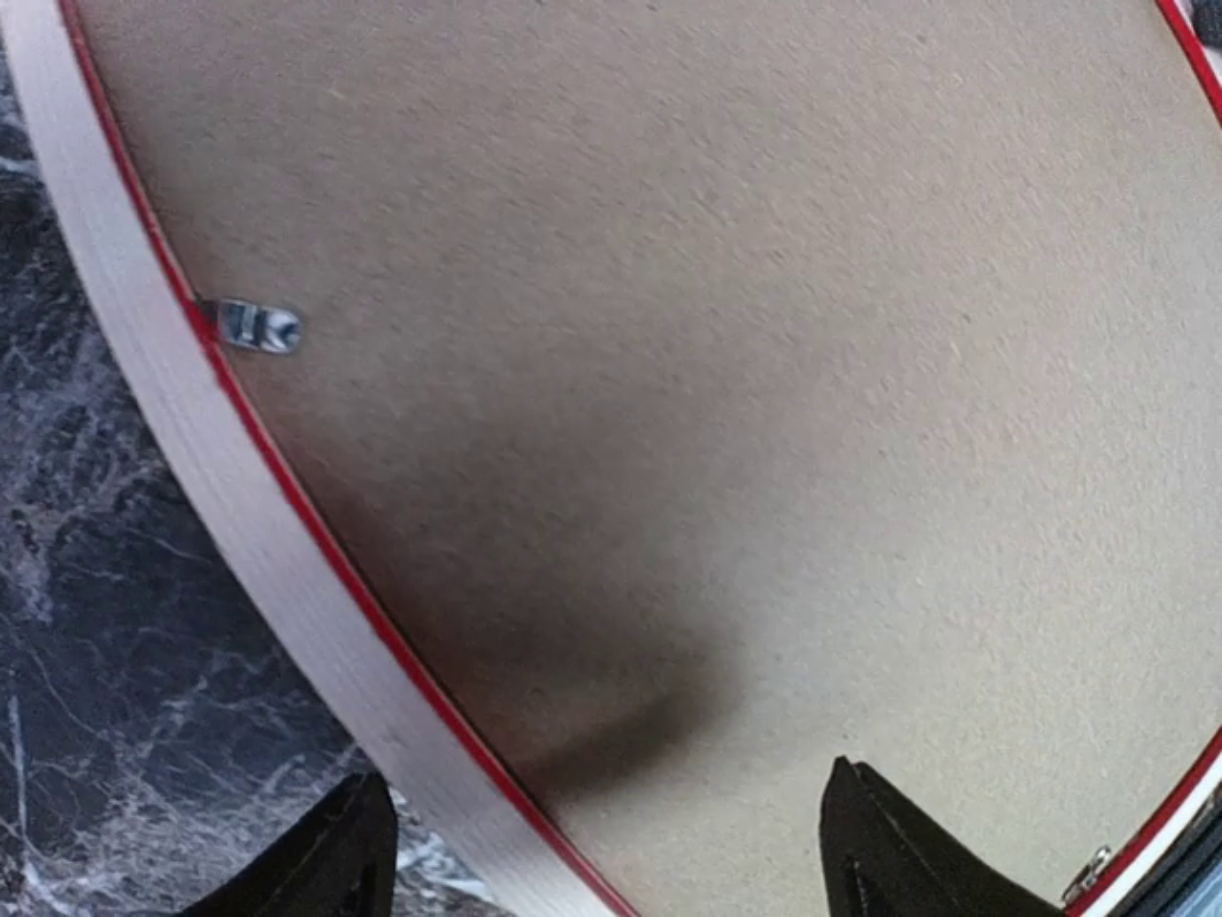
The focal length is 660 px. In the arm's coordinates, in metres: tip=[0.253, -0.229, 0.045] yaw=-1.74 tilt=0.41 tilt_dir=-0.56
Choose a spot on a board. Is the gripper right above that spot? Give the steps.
Board: pixel (764, 383)
Spot straight below the gripper: (587, 740)
Offset right in the picture ≈ 0.033 m
Offset up in the picture ≈ 0.067 m
Picture right, in the arm's axes = (cos(yaw), sin(yaw)) = (cos(-1.74), sin(-1.74)) = (-0.168, -0.986)
Picture up, in the arm's axes = (-sin(yaw), cos(yaw)) = (0.986, -0.168)
Move = offset right × picture right + offset up × picture up = 0.033 × (-0.168, -0.986) + 0.067 × (0.986, -0.168) = (0.061, -0.044) m
New position = tip + move = (0.253, -0.229) + (0.061, -0.044) = (0.314, -0.273) m
Length of the move = √(0.061² + (-0.044)²) = 0.075 m
Lined up (within 0.02 m)? 0.075 ≥ 0.02, so no
